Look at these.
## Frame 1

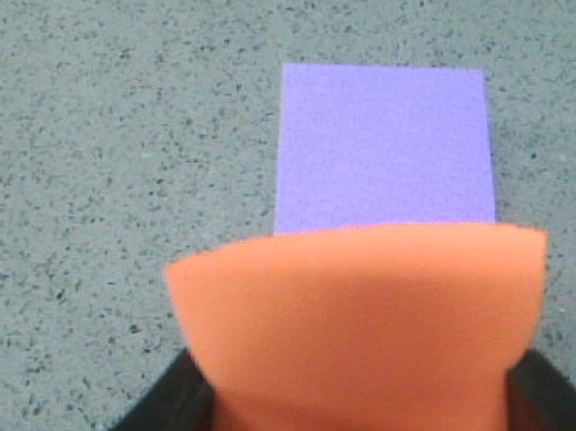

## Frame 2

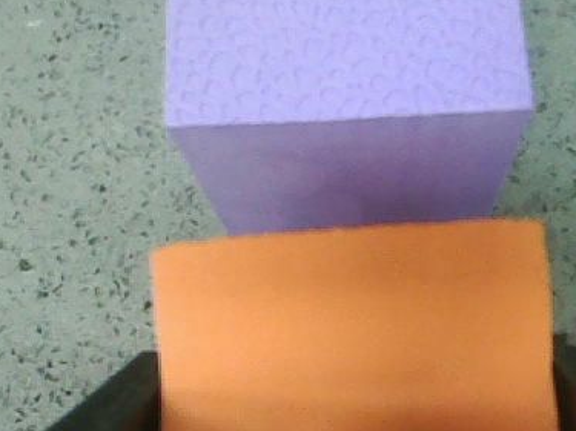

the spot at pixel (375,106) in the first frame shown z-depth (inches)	8.6
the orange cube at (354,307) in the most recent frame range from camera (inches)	4.0
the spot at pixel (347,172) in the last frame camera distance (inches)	5.6
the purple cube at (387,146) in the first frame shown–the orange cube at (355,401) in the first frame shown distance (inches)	4.7
